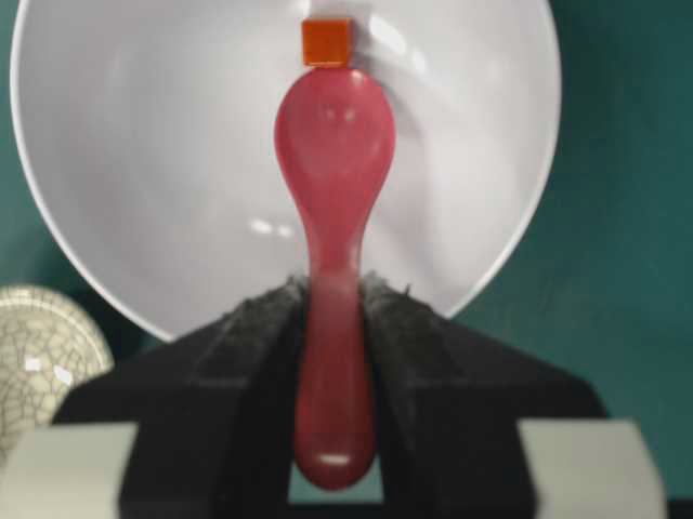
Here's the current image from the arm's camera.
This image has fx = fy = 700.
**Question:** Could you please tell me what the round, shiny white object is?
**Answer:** A white bowl

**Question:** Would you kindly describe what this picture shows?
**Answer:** A dark gripper holds a pinkish-red spoon over a white bowl with a small orange block in it, on a dark green surface, with part of a crackle-patterned round item at the left.

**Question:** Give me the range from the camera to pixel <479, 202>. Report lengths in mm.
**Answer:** 233 mm

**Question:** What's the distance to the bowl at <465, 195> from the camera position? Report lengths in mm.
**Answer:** 239 mm

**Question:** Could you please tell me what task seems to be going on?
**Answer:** The gripper seems to be using a spoon to scoop or move a small block in a bowl.

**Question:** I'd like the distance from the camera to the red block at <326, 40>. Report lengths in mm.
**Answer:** 234 mm

